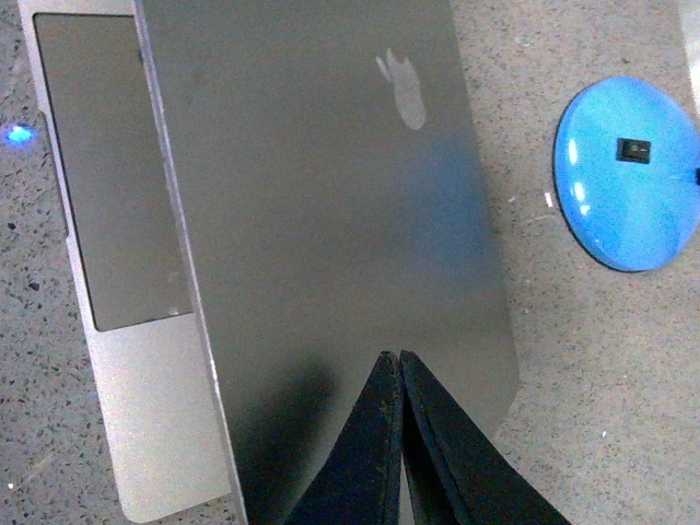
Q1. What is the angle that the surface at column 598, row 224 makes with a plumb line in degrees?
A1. 62 deg

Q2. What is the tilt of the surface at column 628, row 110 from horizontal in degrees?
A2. 19 deg

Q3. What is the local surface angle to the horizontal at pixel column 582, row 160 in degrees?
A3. 28 deg

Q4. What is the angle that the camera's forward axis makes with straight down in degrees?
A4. 23 deg

